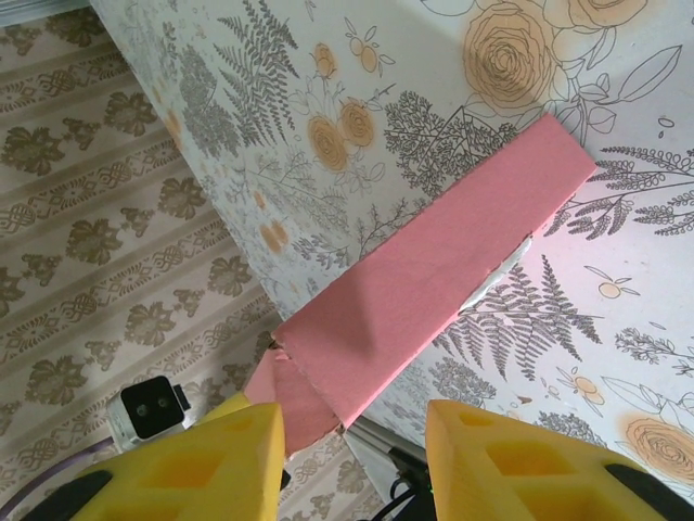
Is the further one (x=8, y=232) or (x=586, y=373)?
(x=8, y=232)

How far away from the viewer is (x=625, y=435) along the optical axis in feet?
0.71

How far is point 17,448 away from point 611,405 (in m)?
0.67

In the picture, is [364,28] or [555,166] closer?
[555,166]

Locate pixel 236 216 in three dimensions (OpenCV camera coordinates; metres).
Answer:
(-0.143, -0.055, 0.535)

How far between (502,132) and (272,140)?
21.6 cm

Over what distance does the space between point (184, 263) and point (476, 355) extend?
0.50 m

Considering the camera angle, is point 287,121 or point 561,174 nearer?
point 561,174

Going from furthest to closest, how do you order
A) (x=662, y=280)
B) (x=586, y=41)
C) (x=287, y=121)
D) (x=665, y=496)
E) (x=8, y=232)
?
1. (x=8, y=232)
2. (x=287, y=121)
3. (x=662, y=280)
4. (x=586, y=41)
5. (x=665, y=496)

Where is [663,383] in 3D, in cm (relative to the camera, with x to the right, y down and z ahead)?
(13.5, 5.3, 18.1)

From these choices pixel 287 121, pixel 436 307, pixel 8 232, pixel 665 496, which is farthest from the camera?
pixel 8 232

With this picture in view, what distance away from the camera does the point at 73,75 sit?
0.59 metres

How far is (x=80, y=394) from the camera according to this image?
57.8 cm

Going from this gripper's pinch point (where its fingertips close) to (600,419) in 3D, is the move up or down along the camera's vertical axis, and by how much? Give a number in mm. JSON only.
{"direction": "down", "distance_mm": 49}

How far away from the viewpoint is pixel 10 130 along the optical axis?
558 millimetres

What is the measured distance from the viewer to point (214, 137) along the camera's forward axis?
0.45 m

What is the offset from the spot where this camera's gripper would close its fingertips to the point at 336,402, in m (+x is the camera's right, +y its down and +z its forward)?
(-0.004, -0.002, 0.007)

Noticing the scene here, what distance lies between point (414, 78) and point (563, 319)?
0.14 metres

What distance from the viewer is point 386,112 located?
0.23 meters

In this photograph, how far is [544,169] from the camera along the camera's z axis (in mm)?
144

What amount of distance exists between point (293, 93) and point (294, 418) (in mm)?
239

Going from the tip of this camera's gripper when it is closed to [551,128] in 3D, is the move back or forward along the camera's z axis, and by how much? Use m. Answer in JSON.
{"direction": "forward", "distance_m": 0.058}

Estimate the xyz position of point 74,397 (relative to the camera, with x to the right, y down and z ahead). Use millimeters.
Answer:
(-379, 189, 574)

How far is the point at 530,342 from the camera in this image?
0.23 metres

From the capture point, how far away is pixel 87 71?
1.977 feet

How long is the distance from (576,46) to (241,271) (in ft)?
2.01

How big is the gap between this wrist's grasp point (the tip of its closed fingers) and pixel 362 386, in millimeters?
11
